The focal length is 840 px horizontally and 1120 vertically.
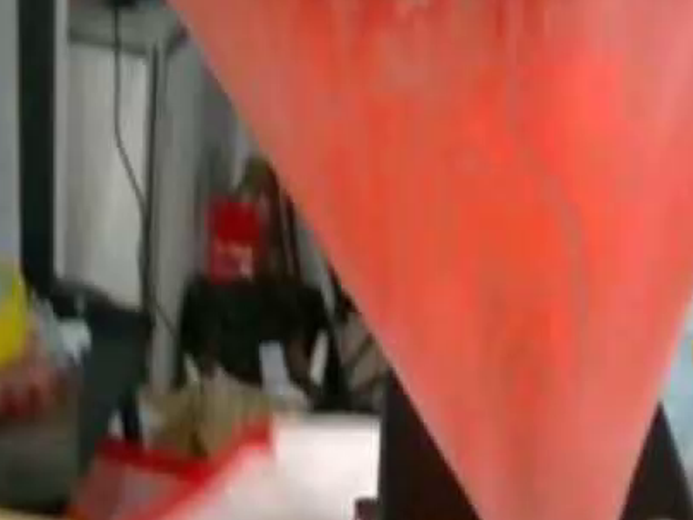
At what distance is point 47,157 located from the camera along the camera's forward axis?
135.4 centimetres

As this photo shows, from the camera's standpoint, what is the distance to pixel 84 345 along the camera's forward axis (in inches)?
42.40

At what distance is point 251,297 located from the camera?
7.855 feet

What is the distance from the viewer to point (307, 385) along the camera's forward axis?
2.313 meters

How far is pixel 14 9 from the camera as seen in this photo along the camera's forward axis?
123.0 cm

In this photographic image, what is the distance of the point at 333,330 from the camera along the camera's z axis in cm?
247.7

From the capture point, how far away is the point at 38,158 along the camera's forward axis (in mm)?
1340

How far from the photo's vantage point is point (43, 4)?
1268mm
